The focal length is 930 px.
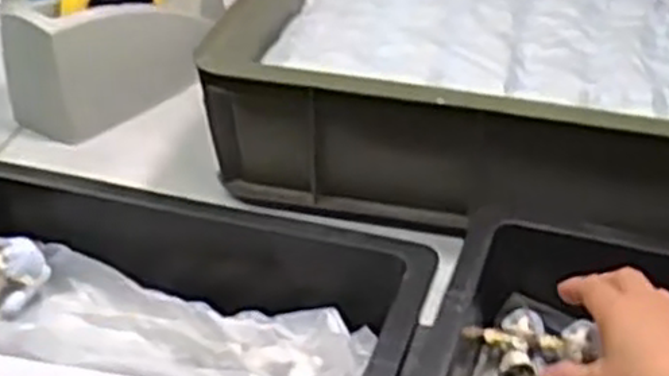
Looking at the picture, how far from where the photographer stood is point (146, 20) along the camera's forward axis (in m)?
0.770

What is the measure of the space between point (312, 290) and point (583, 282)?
17.5 cm

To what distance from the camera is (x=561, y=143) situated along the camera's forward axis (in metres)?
0.633

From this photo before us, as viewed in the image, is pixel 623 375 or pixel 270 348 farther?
pixel 270 348

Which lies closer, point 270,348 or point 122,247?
point 270,348

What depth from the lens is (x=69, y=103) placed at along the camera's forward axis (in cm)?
74.8

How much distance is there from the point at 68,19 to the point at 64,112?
7.0 centimetres

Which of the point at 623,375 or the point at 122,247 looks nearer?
the point at 623,375

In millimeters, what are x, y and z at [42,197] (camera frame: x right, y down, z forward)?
(-180, 7, 617)

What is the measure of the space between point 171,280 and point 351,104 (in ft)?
0.558

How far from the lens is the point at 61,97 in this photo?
0.744 meters

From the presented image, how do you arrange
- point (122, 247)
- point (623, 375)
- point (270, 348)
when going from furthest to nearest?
1. point (122, 247)
2. point (270, 348)
3. point (623, 375)

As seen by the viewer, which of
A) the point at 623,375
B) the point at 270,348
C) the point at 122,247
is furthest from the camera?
the point at 122,247

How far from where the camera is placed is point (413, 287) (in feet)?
1.670

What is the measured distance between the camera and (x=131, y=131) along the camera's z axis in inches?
30.41

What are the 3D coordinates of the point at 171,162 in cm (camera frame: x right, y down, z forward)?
(-12.3, -1.9, 75.0)

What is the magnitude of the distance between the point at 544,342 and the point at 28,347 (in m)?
0.301

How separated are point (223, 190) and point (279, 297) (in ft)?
0.505

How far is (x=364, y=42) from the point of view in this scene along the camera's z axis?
0.786 meters

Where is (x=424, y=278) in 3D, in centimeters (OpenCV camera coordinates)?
(5.0, 5.1, 51.7)

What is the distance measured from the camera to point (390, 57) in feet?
2.521

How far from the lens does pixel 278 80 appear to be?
651 mm

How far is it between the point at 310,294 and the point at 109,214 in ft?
0.468
